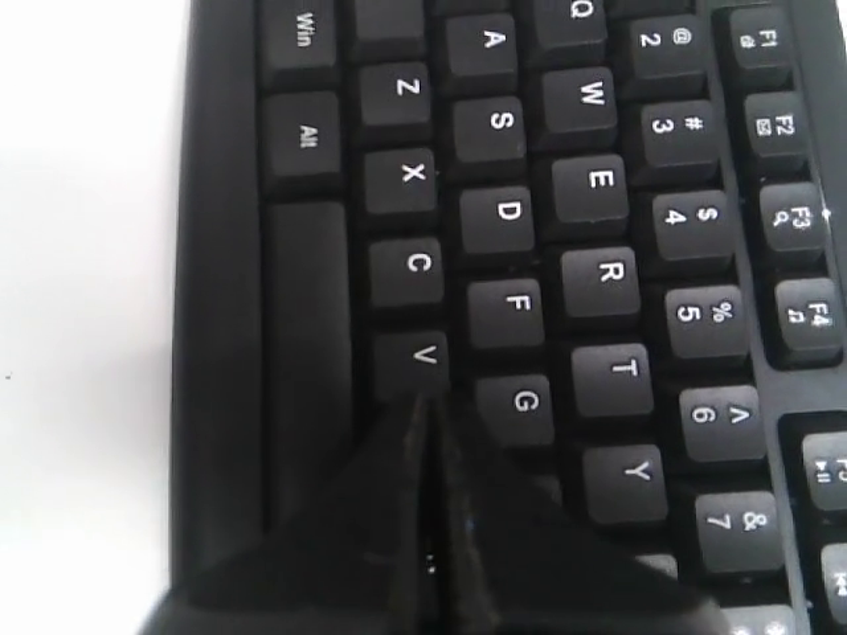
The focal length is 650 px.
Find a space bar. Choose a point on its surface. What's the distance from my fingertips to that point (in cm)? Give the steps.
Where the fingertips would meet: at (431, 473), depth ~ 12.0 cm
Space bar: at (305, 245), depth ~ 13.1 cm
Ahead = object depth - fingertip depth = 13.1 - 12.0 = 1.1 cm
Right of the fingertips ~ -2.5 cm
Down from the fingertips ~ -4.3 cm
Distance = sqrt(ahead**2 + right**2 + down**2) = sqrt(1.1**2 + (-2.5)**2 + (-4.3)**2) = 5.1 cm
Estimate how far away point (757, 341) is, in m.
0.13
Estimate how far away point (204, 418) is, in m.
0.13
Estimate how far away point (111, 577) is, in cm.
13.5
